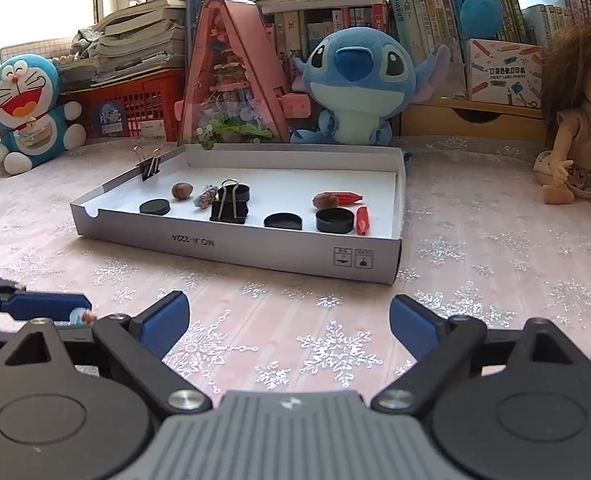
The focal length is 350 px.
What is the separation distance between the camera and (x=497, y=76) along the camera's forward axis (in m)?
0.436

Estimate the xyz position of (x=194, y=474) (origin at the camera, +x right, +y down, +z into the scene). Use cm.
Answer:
(-1.4, 3.3, 4.1)

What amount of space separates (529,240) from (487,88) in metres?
0.296

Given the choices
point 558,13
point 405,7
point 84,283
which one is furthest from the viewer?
point 405,7

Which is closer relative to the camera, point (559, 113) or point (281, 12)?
point (559, 113)

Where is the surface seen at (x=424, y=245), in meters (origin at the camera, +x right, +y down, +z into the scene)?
(0.107, 0.006, 0.285)

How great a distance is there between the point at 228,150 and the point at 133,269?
0.258 meters

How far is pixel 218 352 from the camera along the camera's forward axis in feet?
0.641

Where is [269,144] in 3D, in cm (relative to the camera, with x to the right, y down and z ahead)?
(-3.4, -12.5, 45.7)

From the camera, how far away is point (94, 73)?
60.0 centimetres

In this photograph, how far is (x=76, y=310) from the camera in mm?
190

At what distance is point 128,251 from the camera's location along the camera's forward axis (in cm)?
29.0

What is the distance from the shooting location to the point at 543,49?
15.29 inches

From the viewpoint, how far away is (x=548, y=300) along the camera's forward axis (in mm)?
207

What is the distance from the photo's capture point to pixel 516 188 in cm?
38.1

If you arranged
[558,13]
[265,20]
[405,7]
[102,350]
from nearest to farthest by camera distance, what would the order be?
1. [102,350]
2. [558,13]
3. [405,7]
4. [265,20]

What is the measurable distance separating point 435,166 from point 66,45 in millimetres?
895

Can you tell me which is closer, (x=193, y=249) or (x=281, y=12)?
(x=193, y=249)

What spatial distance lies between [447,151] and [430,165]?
0.051 metres

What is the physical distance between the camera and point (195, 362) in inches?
7.43

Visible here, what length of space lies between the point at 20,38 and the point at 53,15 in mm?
123

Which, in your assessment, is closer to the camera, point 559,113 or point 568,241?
point 568,241

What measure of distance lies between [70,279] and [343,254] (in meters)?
0.221
